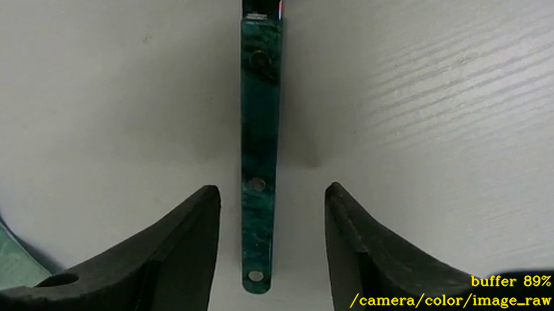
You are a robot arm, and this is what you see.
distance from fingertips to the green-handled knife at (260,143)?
1.7 cm

